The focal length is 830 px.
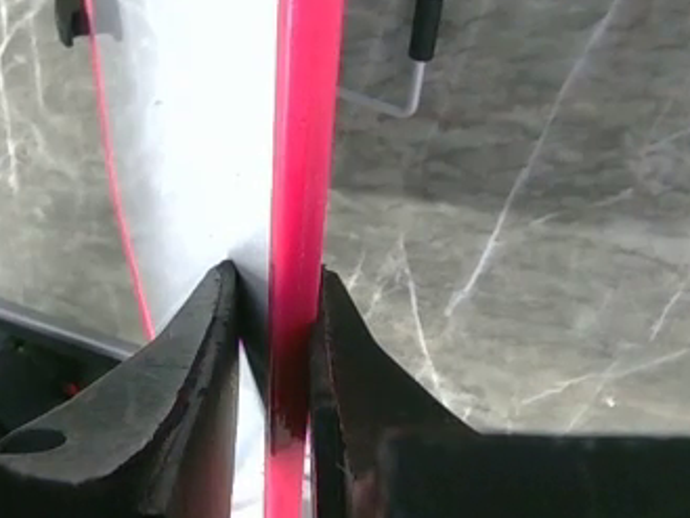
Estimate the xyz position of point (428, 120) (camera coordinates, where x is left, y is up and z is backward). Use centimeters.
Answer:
(-3.5, 5.8, -34.1)

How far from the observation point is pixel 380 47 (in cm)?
32.9

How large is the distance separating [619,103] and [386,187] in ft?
0.37

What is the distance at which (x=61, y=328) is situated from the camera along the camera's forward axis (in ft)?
2.00

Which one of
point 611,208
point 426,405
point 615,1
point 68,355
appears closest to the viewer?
point 426,405

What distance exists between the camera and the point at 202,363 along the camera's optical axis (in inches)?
3.90

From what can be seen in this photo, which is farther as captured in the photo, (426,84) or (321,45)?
(426,84)

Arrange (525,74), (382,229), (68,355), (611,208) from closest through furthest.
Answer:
1. (525,74)
2. (611,208)
3. (382,229)
4. (68,355)

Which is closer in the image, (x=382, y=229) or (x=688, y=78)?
(x=688, y=78)

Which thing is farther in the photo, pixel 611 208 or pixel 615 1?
pixel 611 208

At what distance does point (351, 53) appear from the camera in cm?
33.7

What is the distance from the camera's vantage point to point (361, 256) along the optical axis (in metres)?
0.41

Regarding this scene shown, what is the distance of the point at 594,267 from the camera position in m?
0.35

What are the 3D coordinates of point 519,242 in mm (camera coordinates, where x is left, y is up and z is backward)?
(-75, 8, -360)

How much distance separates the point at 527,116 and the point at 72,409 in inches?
10.41

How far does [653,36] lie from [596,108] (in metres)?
0.04

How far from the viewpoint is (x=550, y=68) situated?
0.30 meters

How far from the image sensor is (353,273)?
0.42 m

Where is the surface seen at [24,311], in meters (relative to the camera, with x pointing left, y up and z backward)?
(0.245, -0.040, -0.622)

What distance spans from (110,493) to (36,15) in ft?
1.34

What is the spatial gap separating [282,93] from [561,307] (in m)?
0.30

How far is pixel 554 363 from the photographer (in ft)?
1.30
